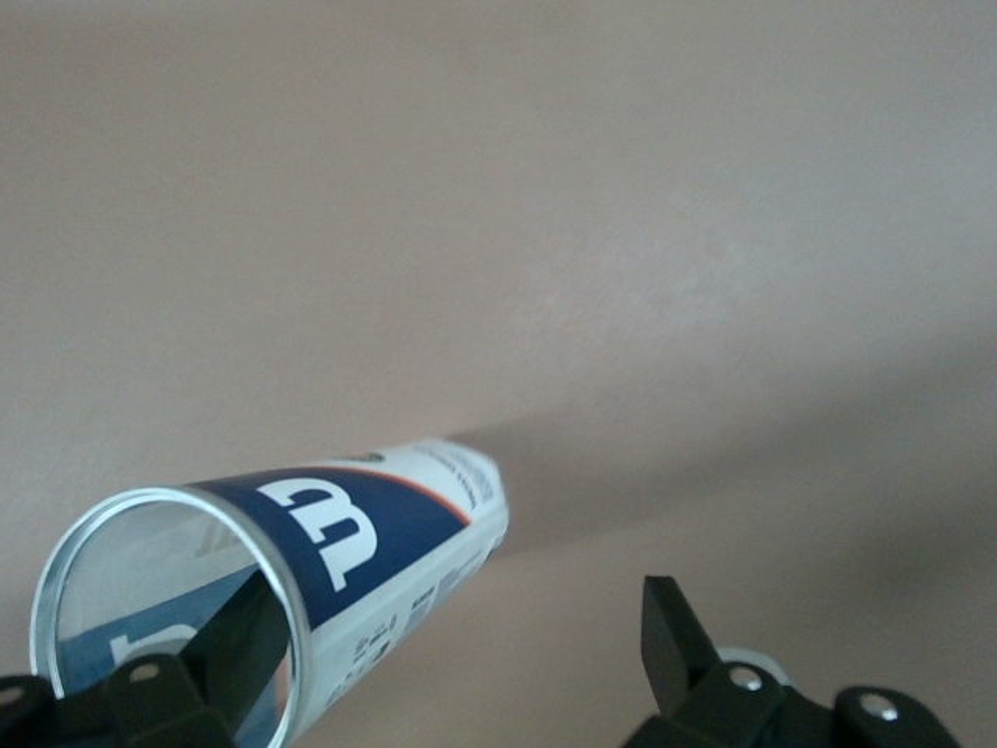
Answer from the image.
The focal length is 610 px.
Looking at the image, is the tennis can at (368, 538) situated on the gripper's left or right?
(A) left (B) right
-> (A) left
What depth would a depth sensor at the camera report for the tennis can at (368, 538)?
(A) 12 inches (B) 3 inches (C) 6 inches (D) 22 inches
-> (C) 6 inches
